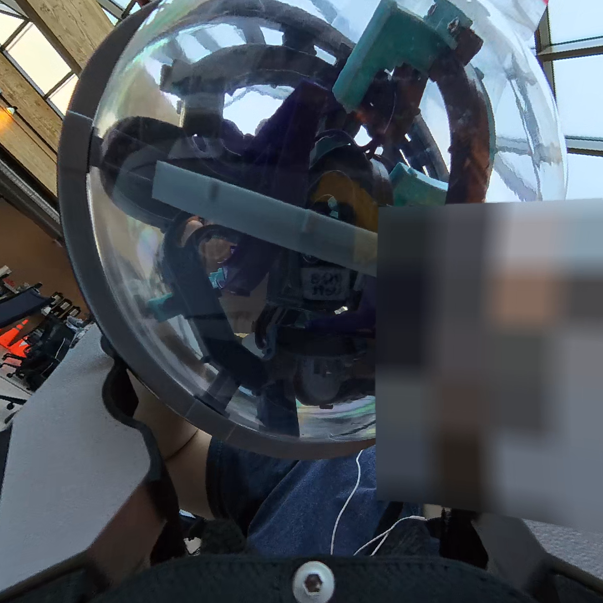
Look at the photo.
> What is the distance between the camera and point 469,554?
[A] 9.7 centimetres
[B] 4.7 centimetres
A
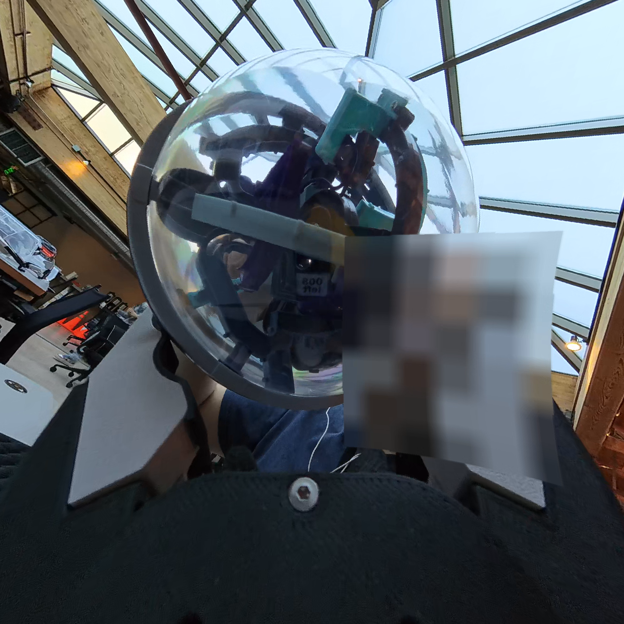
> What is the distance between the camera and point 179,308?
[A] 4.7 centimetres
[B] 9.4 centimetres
B
